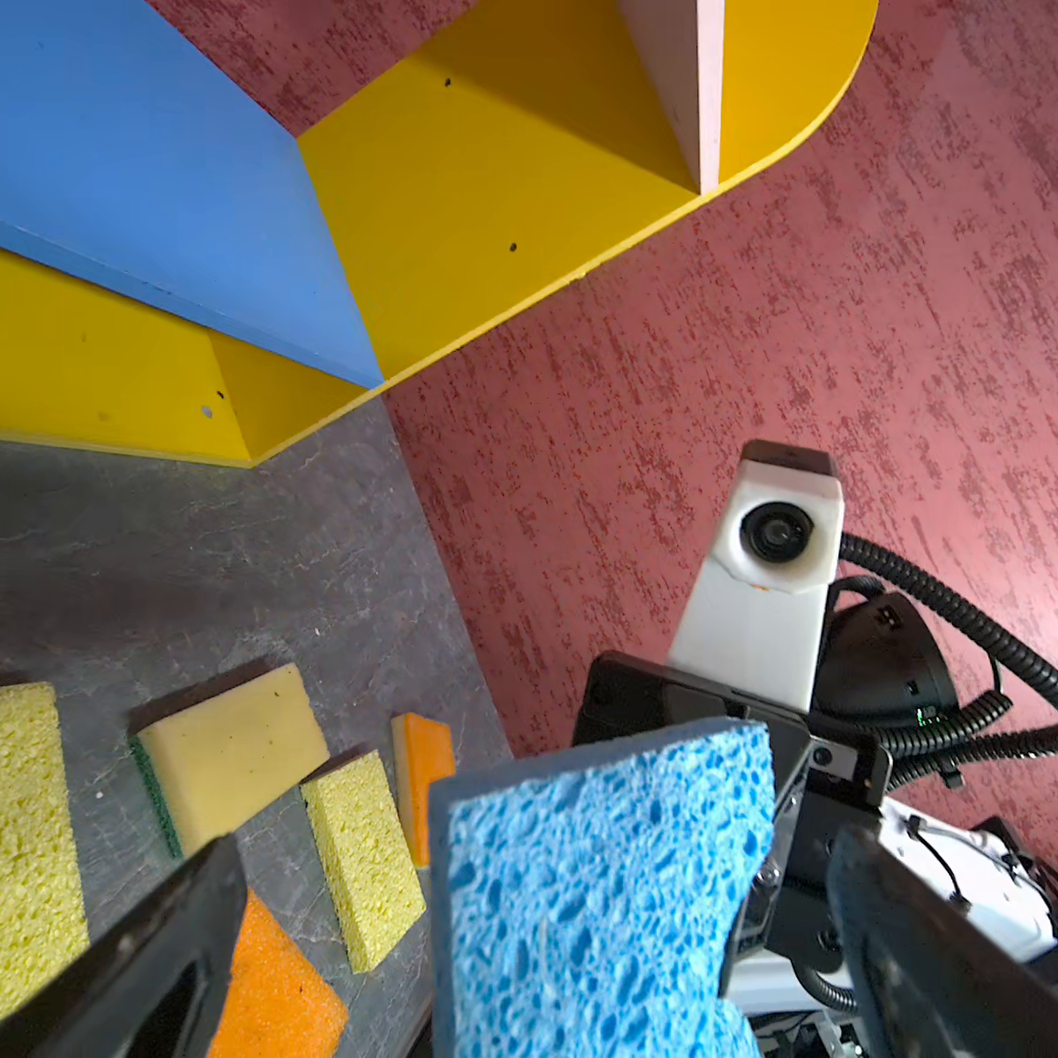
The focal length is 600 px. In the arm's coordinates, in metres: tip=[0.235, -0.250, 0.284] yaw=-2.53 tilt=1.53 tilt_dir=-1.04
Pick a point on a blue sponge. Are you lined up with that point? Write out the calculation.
Blue sponge: pixel (599, 850)
Going straight down, the gripper lands at: (518, 874)
Gap right in the image ≈ 0.012 m
Gap up in the image ≈ 0.006 m
Image right, in the arm's axes = (cos(yaw), sin(yaw)) = (cos(-2.53), sin(-2.53)) = (-0.819, -0.574)
Image up, in the arm's axes = (-sin(yaw), cos(yaw)) = (0.574, -0.819)
Move = gap right × image right + gap up × image up = 0.012 × (-0.819, -0.574) + 0.006 × (0.574, -0.819) = (-0.006, -0.012) m
Target = tip + move = (0.235, -0.250) + (-0.006, -0.012) = (0.229, -0.262) m
Distance to move = √((-0.006)² + (-0.012)²) = 0.013 m
Lined up (within 0.02 m)? 0.013 < 0.02, so yes
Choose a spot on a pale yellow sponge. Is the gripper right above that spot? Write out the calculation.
Pale yellow sponge: pixel (353, 813)
Going straight down, the gripper lands at: (518, 874)
Gap right in the image ≈ 0.202 m, after correcting for the viewing angle (in raw pixels, the point is left of the landing spot)
Gap up in the image ≈ 0.211 m
Image right, in the arm's axes = (cos(yaw), sin(yaw)) = (cos(-2.53), sin(-2.53)) = (-0.819, -0.574)
Image up, in the arm's axes = (-sin(yaw), cos(yaw)) = (0.574, -0.819)
Move = gap right × image right + gap up × image up = 0.202 × (-0.819, -0.574) + 0.211 × (0.574, -0.819) = (-0.044, -0.289) m
Target = tip + move = (0.235, -0.250) + (-0.044, -0.289) = (0.191, -0.539) m
Distance to move = √((-0.044)² + (-0.289)²) = 0.292 m
Lined up (within 0.02 m)? 0.292 ≥ 0.02, so no
